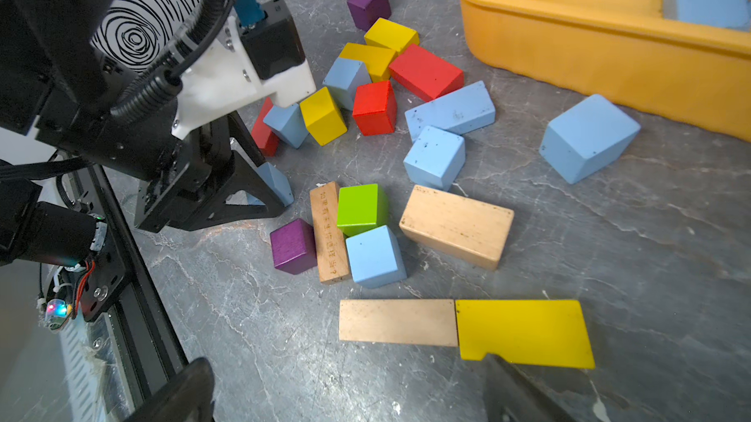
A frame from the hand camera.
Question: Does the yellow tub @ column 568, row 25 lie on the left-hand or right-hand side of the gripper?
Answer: From what I can see, right.

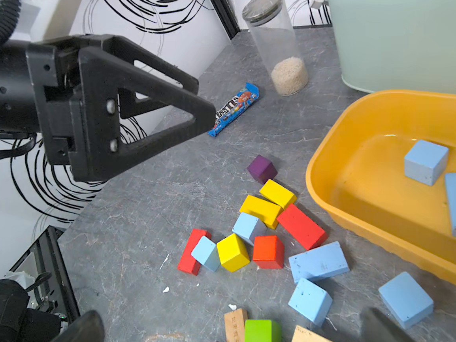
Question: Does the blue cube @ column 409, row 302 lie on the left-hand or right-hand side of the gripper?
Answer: From what I can see, right.

